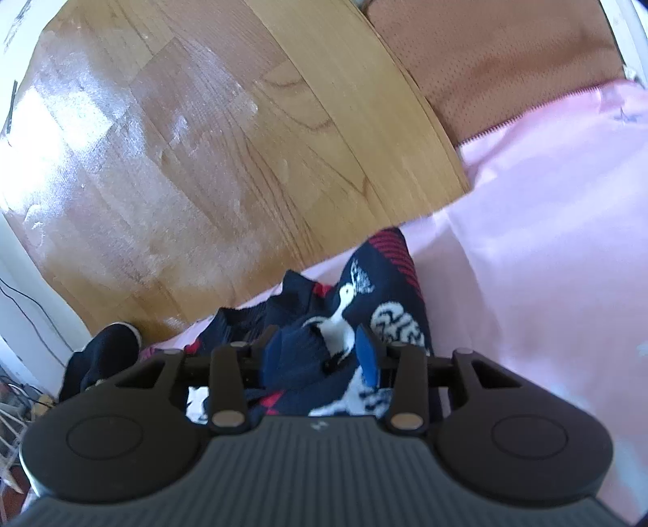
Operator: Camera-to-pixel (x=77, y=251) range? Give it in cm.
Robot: 39.5 centimetres
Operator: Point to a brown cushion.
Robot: (x=498, y=57)
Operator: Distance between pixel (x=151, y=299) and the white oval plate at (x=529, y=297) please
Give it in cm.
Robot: Not in this picture
